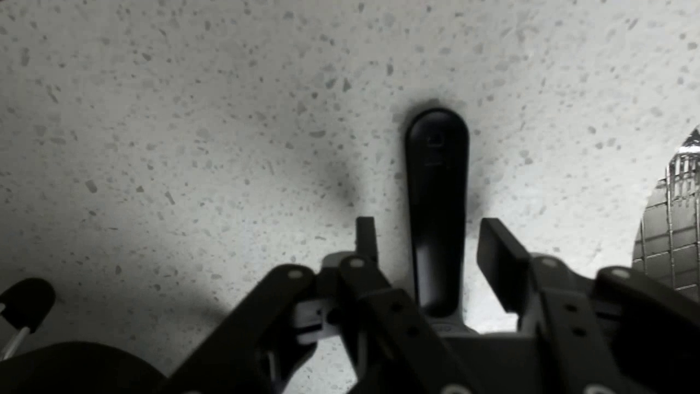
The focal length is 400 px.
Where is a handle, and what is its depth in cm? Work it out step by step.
Pixel: (437, 202)
Edges: (436, 108), (436, 318)
Size in pixels = 318 - 108 = 210 px
True size: about 8.7 cm
Distance = focal length * true size / size in pixels = 400 * 8.7 / 210 = 16.6 cm
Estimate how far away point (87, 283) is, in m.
0.188
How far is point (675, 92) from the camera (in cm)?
14.7
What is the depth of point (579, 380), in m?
0.072
